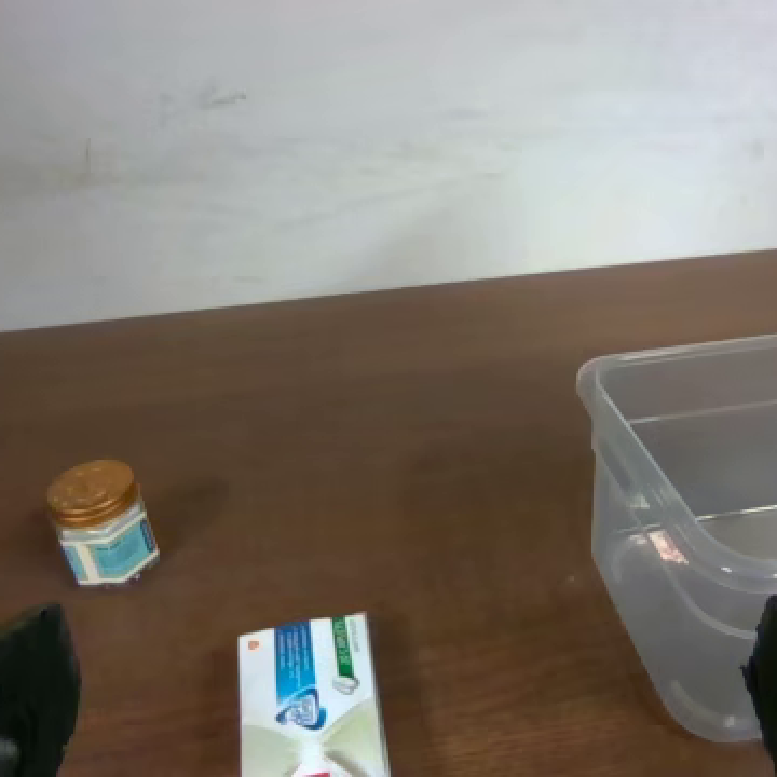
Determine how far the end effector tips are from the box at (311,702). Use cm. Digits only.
17.1

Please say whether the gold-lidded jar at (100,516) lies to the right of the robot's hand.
no

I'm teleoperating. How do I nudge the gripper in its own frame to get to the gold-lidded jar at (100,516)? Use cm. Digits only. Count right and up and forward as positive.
[-14.2, -11.5, 18.3]

